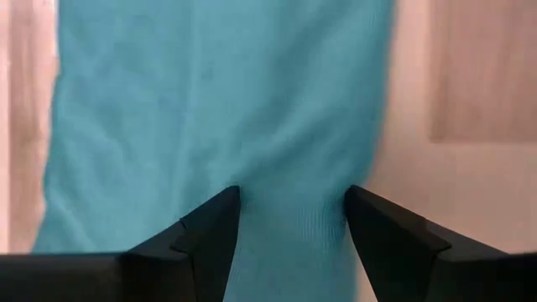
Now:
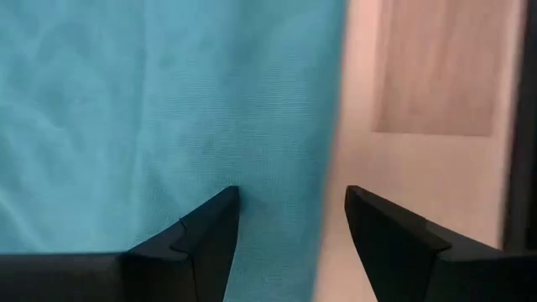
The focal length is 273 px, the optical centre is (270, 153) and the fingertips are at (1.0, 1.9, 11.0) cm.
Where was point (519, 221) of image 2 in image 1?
out of view
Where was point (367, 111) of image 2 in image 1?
[422, 120]
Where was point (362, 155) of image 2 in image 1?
[416, 166]
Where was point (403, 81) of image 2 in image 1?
[461, 84]
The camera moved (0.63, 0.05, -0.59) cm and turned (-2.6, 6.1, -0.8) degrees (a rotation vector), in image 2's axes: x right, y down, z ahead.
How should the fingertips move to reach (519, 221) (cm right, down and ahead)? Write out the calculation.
Match in image 1: out of view, so can't triangulate
Depth by eye ≈ 11.4 cm
Right of the camera ≈ 10.6 cm
Down from the camera ≈ 2.9 cm
Offset = (right, down, depth) − fingertips = (10.6, 2.9, 11.4) − (1.0, 1.9, 11.0) = (9.6, 1.0, 0.4) cm
Between the fingers? no
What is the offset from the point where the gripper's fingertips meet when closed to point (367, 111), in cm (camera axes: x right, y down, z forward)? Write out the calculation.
Match in image 1: (422, 120)
Lens distortion: small
With the camera's turn undone = (422, 120) rotated by (2.6, -6.1, 0.8) degrees = (387, 111)
Shift in x = 387 − 367 = 20 px
Pixels from centre = 387 − 270 = 117 px
Depth = (focal length × move right − pixels from centre × move ahead) / shift = (273 × 0.63 − 117 × (-0.59)) / 20 = (171.99 − (-69.03)) / 20 = 241.02 / 20 = 12.1 cm
Right of the camera = (x − centre x) × depth / focal length = (367 − 270) × 12.1 / 273 = 4.3 cm
Down from the camera = (y − centre y) × depth / focal length = (111 − 153) × 12.1 / 273 = -1.9 cm
Offset = (right, down, depth) − fingertips = (4.3, -1.9, 12.1) − (1.0, 1.9, 11.0) = (3.3, -3.8, 1.1) cm
Between the fingers? no
